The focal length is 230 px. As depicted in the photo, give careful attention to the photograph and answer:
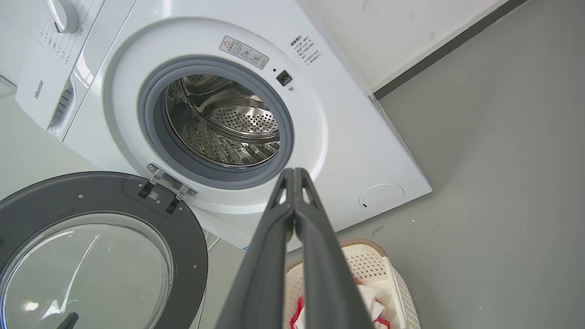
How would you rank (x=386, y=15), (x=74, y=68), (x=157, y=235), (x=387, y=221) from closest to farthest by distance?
(x=74, y=68) → (x=157, y=235) → (x=387, y=221) → (x=386, y=15)

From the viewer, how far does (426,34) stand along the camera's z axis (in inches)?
33.28

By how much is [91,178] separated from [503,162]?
941 mm

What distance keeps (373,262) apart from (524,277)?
0.27m

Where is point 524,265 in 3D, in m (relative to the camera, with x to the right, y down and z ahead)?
(0.435, 0.192, 0.388)

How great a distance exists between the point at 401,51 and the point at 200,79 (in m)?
0.79

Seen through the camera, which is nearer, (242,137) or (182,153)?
(182,153)

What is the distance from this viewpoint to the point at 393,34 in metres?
0.86

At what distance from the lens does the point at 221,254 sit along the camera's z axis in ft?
3.83

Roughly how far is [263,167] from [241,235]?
0.28m

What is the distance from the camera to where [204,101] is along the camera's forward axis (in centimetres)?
86.6

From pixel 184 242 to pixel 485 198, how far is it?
73.2cm

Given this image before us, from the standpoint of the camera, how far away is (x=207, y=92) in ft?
2.76

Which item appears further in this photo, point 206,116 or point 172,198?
point 206,116

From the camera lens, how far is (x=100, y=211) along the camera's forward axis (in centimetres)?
47.6

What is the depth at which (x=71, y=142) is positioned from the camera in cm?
52.8

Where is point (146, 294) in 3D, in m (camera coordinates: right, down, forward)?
(-0.326, 0.305, 0.502)

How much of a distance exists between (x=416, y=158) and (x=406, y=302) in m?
0.45

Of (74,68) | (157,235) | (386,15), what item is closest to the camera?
(74,68)

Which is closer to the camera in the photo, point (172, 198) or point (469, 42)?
point (172, 198)

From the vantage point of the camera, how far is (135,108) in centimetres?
48.1

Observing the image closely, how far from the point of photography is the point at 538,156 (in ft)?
1.55

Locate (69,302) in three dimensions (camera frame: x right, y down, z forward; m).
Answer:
(-0.443, 0.285, 0.427)
